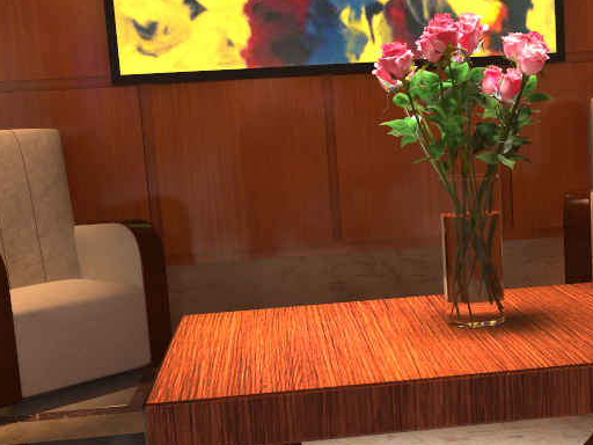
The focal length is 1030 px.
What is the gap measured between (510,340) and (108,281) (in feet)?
8.28

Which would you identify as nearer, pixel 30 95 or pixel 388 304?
pixel 388 304

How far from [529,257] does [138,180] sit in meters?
1.82

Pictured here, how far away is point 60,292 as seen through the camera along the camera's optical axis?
3.80 m

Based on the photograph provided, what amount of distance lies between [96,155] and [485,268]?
9.76 feet

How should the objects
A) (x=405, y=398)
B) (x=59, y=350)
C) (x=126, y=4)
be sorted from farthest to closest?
(x=126, y=4), (x=59, y=350), (x=405, y=398)

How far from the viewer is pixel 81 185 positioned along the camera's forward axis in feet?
15.2

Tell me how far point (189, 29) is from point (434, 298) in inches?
101

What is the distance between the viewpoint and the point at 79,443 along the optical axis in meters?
3.23

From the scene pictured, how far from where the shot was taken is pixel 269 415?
1.61 m

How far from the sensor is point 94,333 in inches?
149

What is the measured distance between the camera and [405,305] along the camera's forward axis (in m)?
2.23

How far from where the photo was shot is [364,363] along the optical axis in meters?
1.74

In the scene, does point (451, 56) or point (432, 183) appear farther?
point (432, 183)

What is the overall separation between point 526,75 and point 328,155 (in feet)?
9.45

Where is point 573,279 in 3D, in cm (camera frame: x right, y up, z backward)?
(106, -22, -385)

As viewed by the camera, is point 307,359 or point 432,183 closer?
point 307,359

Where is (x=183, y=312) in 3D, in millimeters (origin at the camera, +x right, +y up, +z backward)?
(-508, -410, -4736)

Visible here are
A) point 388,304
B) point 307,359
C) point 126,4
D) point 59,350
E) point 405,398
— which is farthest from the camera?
point 126,4

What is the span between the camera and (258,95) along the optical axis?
4.61m

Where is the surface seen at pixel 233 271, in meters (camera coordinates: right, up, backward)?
(-0.28, -0.23, -4.72)

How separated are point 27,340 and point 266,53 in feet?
5.43

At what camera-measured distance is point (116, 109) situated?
15.1ft
